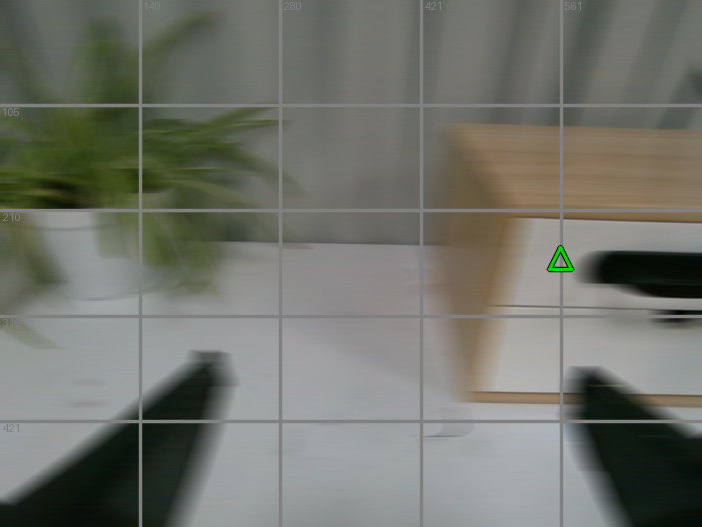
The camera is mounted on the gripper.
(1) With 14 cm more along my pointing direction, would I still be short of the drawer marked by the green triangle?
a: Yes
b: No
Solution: a
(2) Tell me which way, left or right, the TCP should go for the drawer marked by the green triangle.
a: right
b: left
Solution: a
